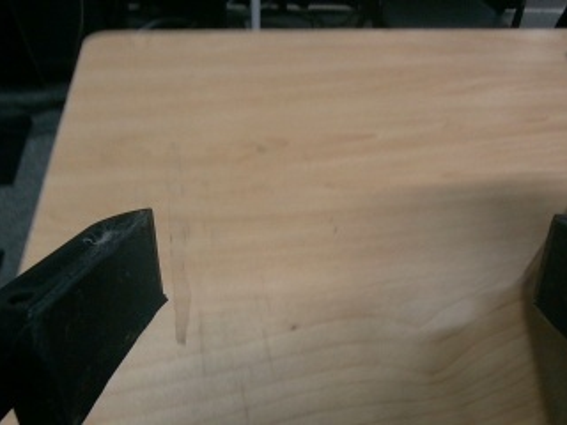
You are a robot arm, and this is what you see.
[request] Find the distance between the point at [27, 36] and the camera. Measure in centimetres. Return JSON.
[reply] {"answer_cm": 118.8}
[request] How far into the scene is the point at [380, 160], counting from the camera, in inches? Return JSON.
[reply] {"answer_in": 10.7}
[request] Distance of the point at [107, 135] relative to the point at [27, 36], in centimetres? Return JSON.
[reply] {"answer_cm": 120.4}
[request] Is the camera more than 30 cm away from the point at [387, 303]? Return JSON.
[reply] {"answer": false}
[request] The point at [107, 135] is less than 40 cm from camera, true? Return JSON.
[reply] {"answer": true}
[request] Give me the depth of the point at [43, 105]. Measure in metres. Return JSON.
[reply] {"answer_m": 1.235}
